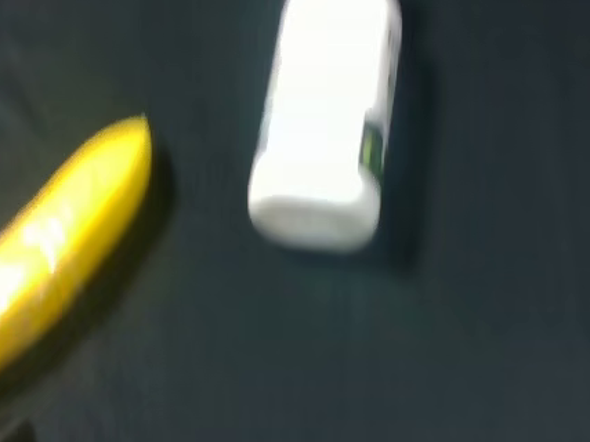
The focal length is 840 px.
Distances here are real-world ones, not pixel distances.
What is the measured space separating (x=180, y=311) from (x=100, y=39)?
15.8 cm

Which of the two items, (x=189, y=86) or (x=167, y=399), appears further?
(x=189, y=86)

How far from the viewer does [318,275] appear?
376 millimetres

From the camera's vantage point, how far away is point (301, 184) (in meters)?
0.354

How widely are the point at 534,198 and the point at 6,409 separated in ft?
0.814

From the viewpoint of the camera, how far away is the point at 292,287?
0.374m

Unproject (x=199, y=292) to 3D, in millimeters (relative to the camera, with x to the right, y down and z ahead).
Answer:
(-42, 32, 374)

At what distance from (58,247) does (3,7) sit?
16.6 centimetres

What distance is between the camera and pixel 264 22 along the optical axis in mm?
441

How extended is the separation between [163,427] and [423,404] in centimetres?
10.7

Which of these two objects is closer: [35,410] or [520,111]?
[35,410]

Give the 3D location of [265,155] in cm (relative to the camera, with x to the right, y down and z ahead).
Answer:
(-1.3, -2.9, 36.6)

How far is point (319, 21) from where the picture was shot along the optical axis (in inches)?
15.24

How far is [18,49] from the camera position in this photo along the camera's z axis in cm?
43.8

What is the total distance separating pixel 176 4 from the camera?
448 millimetres

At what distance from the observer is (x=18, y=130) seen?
416 mm

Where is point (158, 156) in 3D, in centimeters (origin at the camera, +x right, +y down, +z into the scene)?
(-6.6, -3.1, 40.8)

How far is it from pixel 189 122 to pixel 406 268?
0.130 meters

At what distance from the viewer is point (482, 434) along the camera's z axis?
34.0 cm

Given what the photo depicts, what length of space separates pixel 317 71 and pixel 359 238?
0.077 metres

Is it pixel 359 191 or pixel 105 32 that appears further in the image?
pixel 105 32
